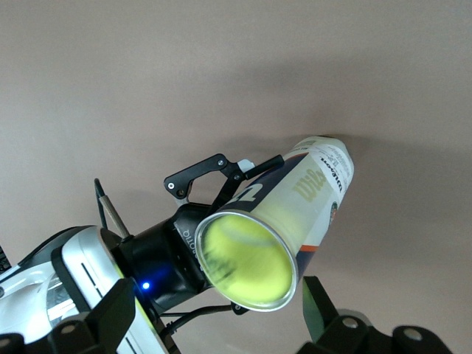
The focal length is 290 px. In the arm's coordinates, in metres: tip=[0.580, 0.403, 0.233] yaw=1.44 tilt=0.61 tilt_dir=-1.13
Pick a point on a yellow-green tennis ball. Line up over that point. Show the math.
Yellow-green tennis ball: at (248, 265)
Going straight down, the gripper lands at: (251, 244)
Error right in the image ≈ 0.000 m
Error up in the image ≈ -0.015 m
Image right, in the arm's axes = (cos(yaw), sin(yaw)) = (cos(1.44), sin(1.44)) = (0.130, 0.991)
Image up, in the arm's axes = (-sin(yaw), cos(yaw)) = (-0.991, 0.130)
Move = error right × image right + error up × image up = 0.000 × (0.130, 0.991) + (-0.015) × (-0.991, 0.130) = (0.015, -0.002) m
New position = tip + move = (0.580, 0.403) + (0.015, -0.002) = (0.595, 0.401) m
Distance to move = √(0.015² + (-0.002)²) = 0.015 m
Lined up before moving (within 0.02 m)? 0.015 < 0.02, so yes
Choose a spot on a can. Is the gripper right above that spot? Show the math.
Can: at (256, 246)
Going straight down, the gripper lands at: (251, 244)
Error right in the image ≈ 0.004 m
Error up in the image ≈ 0.000 m
Image right, in the arm's axes = (cos(yaw), sin(yaw)) = (cos(1.44), sin(1.44)) = (0.130, 0.991)
Image up, in the arm's axes = (-sin(yaw), cos(yaw)) = (-0.991, 0.130)
Move = error right × image right + error up × image up = 0.004 × (0.130, 0.991) + 0.000 × (-0.991, 0.130) = (0.001, 0.004) m
New position = tip + move = (0.580, 0.403) + (0.001, 0.004) = (0.581, 0.407) m
Distance to move = √(0.001² + 0.004²) = 0.004 m
Lined up (within 0.02 m)? 0.004 < 0.02, so yes
